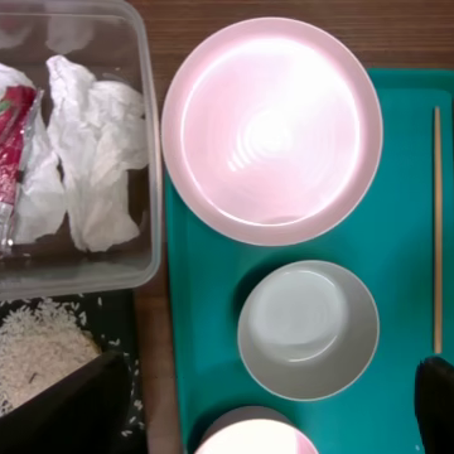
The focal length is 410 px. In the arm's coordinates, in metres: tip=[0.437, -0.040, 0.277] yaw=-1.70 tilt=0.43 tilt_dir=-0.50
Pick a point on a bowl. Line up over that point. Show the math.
Bowl: at (308, 327)
Spot straight below the gripper: (221, 248)
Gap right in the picture ≈ 0.081 m
Gap up in the picture ≈ -0.074 m
Picture right, in the arm's axes = (cos(yaw), sin(yaw)) = (cos(-1.70), sin(-1.70)) = (-0.129, -0.992)
Picture up, in the arm's axes = (-sin(yaw), cos(yaw)) = (0.992, -0.129)
Move = gap right * picture right + gap up * picture up = 0.081 * (-0.129, -0.992) + (-0.074) * (0.992, -0.129) = (-0.084, -0.071) m
Target = tip + move = (0.437, -0.040) + (-0.084, -0.071) = (0.353, -0.111) m
Length of the move = sqrt((-0.084)^2 + (-0.071)^2) = 0.110 m
Lined up before the move (within 0.02 m)? 0.110 >= 0.02, so no
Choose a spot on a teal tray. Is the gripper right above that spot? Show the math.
Teal tray: at (362, 421)
Spot straight below the gripper: (221, 248)
Gap right in the picture ≈ 0.141 m
Gap up in the picture ≈ -0.175 m
Picture right, in the arm's axes = (cos(yaw), sin(yaw)) = (cos(-1.70), sin(-1.70)) = (-0.129, -0.992)
Picture up, in the arm's axes = (-sin(yaw), cos(yaw)) = (0.992, -0.129)
Move = gap right * picture right + gap up * picture up = 0.141 * (-0.129, -0.992) + (-0.175) * (0.992, -0.129) = (-0.192, -0.117) m
Target = tip + move = (0.437, -0.040) + (-0.192, -0.117) = (0.245, -0.157) m
Length of the move = sqrt((-0.192)^2 + (-0.117)^2) = 0.225 m
Lined up (within 0.02 m)? 0.225 >= 0.02, so no
